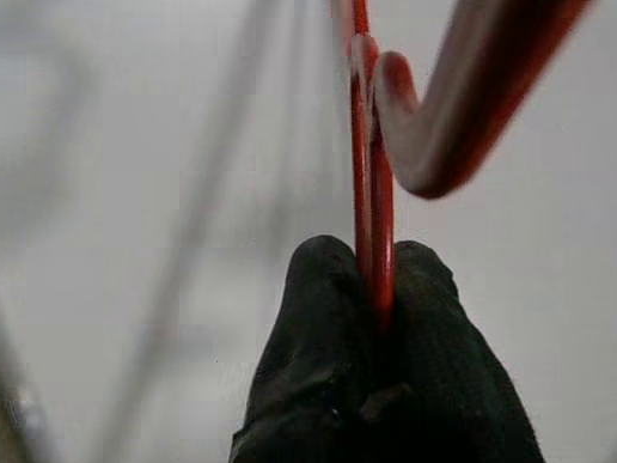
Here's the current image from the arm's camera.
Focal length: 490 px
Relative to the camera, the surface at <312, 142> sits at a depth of 20 centimetres.
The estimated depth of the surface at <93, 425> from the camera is 16 centimetres.
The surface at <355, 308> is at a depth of 7 centimetres.
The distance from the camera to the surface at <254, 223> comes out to 18 centimetres.
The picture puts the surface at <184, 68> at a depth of 17 centimetres.
